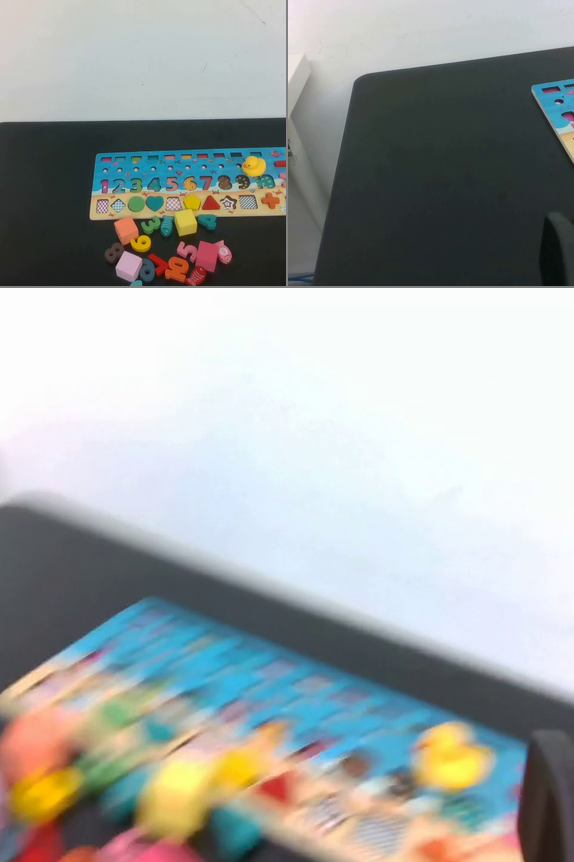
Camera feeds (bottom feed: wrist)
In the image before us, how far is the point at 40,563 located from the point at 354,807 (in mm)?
406

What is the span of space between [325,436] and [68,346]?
0.307 meters

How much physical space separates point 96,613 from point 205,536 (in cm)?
16.1

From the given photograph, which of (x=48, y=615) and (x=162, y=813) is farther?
(x=48, y=615)

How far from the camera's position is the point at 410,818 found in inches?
18.44

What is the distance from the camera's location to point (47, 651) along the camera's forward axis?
59.2cm

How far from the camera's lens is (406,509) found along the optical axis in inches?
24.59

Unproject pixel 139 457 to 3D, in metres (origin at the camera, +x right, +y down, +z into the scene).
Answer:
(-0.155, -0.124, 0.760)

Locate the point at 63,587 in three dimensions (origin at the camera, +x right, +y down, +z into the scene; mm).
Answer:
(-208, 12, 674)

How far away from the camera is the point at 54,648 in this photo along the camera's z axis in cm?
59.6

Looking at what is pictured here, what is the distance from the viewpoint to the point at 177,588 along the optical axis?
2.270 feet

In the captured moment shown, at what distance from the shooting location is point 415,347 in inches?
22.39

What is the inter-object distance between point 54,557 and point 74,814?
0.335 metres

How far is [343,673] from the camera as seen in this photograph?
23.39 inches

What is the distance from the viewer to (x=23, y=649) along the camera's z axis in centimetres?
59.1

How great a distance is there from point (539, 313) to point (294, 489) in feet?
0.842

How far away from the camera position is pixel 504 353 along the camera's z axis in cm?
53.6

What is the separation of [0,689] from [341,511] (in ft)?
1.060

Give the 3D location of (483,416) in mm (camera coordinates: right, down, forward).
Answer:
(151, -122, 562)

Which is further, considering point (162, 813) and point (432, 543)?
point (432, 543)
